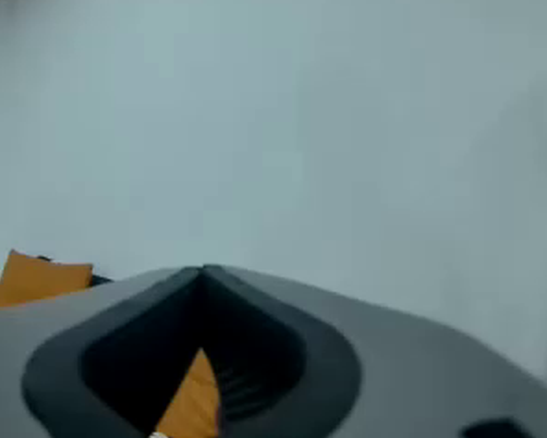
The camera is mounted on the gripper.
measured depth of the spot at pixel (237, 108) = 76.4 cm.
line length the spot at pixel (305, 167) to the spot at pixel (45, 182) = 117.1 cm.
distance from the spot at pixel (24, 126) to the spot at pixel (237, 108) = 124.8 cm.
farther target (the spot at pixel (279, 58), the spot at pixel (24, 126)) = The spot at pixel (24, 126).
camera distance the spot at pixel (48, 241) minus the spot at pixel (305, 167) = 31.5 cm.
